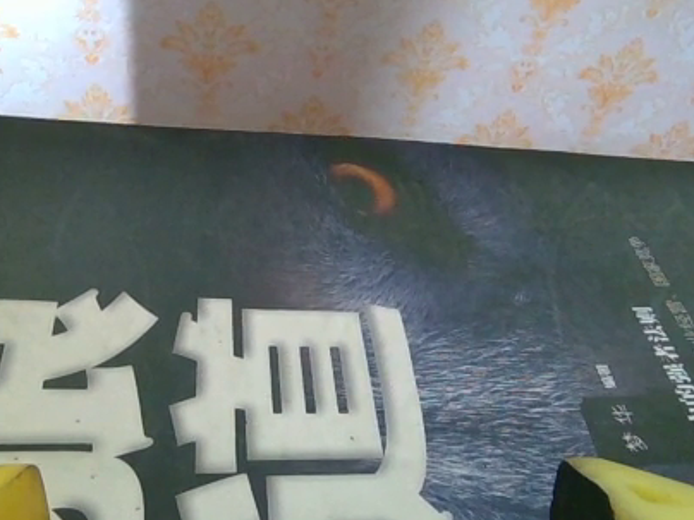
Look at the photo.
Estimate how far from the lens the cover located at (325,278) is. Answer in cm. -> approx. 13.8 centimeters
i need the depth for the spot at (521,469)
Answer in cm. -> approx. 11.9 centimeters
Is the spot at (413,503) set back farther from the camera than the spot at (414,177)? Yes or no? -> no
